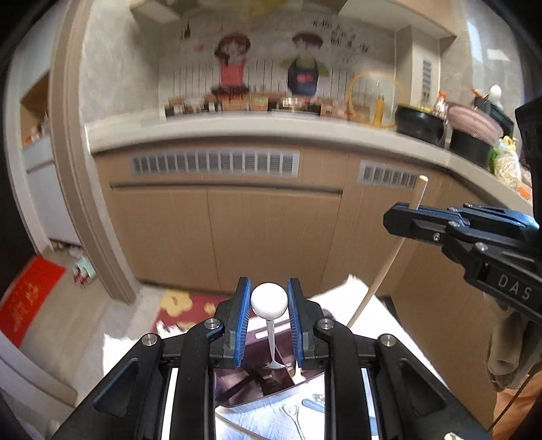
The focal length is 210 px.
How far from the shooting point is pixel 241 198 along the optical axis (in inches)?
26.32

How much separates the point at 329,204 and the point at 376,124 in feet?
1.85

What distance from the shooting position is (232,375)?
7.94 inches

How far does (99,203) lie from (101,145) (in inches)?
10.06

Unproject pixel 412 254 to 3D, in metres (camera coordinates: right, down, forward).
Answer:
(0.631, 0.107, 0.768)

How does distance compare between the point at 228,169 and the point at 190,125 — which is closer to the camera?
the point at 190,125

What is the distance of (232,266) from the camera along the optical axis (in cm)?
84.4

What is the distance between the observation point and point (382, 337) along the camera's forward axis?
6.1 centimetres

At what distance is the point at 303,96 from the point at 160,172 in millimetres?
822

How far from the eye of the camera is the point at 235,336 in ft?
0.23

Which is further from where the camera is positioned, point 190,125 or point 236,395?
point 190,125

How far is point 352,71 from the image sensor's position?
2.714 feet

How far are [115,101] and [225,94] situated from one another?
1.944 feet

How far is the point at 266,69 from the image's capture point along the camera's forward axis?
86.5 centimetres

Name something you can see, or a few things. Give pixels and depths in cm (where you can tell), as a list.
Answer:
- purple organizer box [247,389]: 18.7 cm
- wooden chopstick [390,257]
- metal utensil [269,300]: 10.2 cm

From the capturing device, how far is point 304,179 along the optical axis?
2.043ft

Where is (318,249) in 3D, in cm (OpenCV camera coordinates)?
(18.2, 7.1, 76.7)

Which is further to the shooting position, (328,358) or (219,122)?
(219,122)
